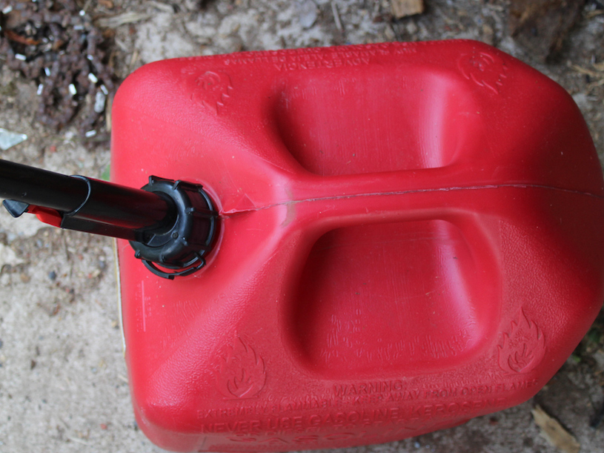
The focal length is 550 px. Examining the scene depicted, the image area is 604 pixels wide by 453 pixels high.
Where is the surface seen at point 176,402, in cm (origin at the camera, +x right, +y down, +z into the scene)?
(-27, 38, 118)

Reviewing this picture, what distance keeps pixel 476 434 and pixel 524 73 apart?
4.03 ft

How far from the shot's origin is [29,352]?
72.4 inches

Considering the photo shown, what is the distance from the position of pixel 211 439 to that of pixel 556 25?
6.03 ft

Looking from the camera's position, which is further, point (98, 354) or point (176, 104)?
point (98, 354)

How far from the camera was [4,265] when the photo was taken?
185 centimetres

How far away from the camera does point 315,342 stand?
122 cm

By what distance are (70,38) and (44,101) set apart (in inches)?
10.0

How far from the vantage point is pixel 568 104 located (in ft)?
4.38

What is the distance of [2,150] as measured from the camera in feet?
6.18

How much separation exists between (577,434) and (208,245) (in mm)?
1546

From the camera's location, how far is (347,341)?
1232 mm

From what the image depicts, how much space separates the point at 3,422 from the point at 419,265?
151 centimetres

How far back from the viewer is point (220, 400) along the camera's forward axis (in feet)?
3.90

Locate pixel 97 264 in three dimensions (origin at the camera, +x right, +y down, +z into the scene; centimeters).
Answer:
(-71, 13, 187)

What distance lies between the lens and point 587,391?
1989 millimetres

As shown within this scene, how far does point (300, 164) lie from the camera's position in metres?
1.18

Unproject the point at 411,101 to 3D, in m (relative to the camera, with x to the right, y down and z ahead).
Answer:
(0.25, -0.28, 1.27)

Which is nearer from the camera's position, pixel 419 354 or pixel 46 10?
pixel 419 354

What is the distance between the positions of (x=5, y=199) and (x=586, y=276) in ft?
3.89

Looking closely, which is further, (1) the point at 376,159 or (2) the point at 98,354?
(2) the point at 98,354
